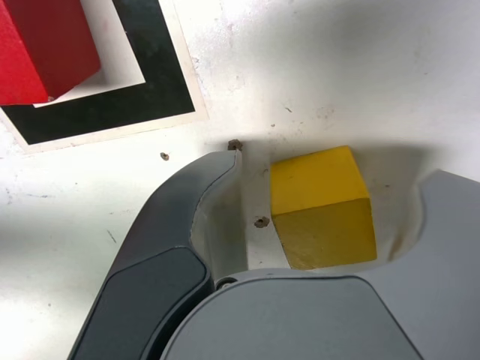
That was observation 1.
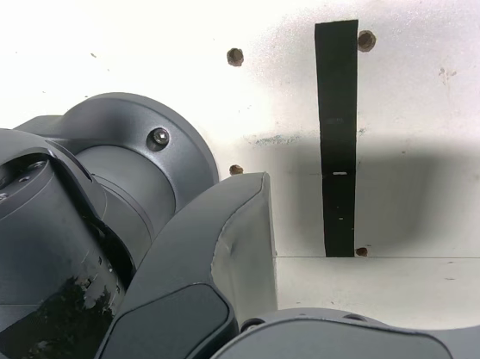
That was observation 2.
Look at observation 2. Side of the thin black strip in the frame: right.
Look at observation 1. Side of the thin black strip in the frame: left.
